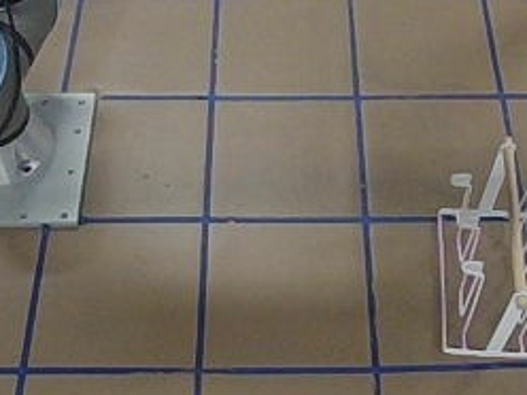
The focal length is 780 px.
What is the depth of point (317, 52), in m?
1.349
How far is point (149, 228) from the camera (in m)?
1.177
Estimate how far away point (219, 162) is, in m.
1.230
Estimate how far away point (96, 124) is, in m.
1.267
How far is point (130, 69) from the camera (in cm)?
133.0
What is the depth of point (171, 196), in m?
1.200
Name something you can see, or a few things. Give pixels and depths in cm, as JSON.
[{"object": "white wire cup rack", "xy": [491, 287], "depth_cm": 111.8}]
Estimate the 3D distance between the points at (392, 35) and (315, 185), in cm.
34.6
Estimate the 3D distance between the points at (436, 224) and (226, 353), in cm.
37.0
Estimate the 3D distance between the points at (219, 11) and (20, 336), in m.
0.677
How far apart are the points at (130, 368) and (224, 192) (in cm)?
31.0
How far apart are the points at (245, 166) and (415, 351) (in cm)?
39.5
